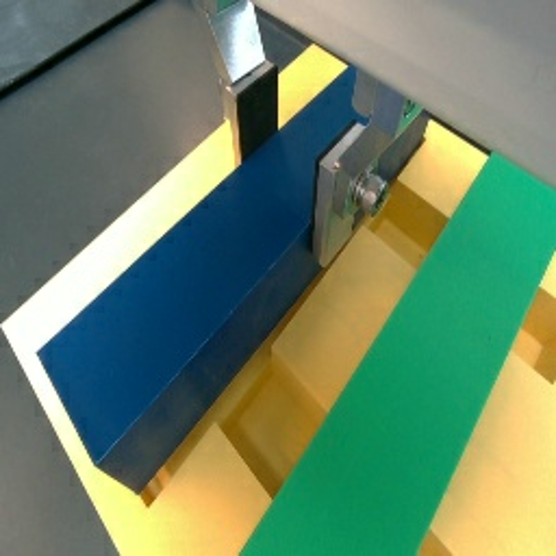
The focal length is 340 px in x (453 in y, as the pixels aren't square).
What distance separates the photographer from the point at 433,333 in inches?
4.74

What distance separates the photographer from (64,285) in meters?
0.163

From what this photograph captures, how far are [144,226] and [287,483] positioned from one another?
0.402 feet

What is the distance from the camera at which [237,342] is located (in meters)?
0.139

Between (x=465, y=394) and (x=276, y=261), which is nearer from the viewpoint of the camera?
(x=465, y=394)

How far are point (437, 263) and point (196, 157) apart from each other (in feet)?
0.444

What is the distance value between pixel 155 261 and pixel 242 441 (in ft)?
0.240

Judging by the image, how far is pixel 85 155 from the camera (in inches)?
10.92

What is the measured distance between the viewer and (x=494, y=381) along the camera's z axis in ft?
0.369

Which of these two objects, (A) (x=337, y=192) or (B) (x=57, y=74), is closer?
(A) (x=337, y=192)

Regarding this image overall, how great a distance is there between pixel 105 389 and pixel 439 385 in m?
0.112

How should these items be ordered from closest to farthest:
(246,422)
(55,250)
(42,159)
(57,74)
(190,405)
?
(190,405)
(246,422)
(55,250)
(42,159)
(57,74)

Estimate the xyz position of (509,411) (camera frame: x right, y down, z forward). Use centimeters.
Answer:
(9.5, 4.0, 13.4)

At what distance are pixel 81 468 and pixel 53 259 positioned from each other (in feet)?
0.484

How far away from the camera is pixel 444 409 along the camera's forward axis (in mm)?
109

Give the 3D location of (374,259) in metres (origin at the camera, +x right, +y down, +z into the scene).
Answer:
(0.050, -0.007, 0.166)

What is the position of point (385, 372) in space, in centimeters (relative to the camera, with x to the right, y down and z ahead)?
(3.9, 2.4, 11.6)

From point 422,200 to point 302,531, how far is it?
142mm

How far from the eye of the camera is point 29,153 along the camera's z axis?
0.280m

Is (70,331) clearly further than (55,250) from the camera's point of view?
No

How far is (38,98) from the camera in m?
0.309

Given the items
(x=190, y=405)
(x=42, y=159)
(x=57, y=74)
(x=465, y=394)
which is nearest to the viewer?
(x=465, y=394)

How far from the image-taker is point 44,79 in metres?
0.321
